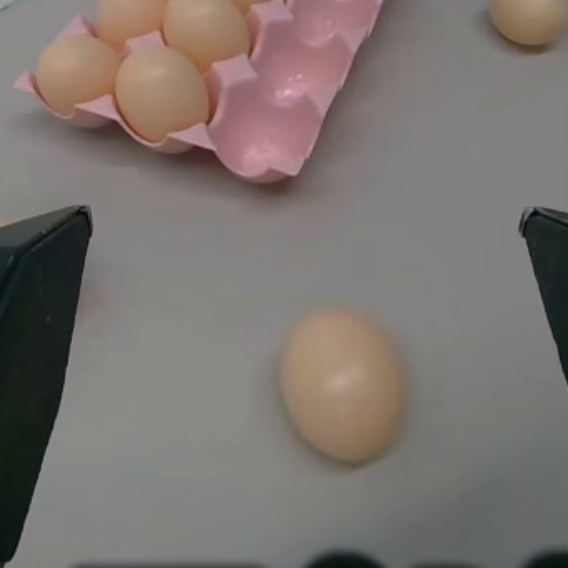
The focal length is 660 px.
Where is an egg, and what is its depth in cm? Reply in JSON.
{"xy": [342, 375], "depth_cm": 19.4}
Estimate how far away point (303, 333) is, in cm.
20.6
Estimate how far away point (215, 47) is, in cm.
29.4
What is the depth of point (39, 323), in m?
0.077
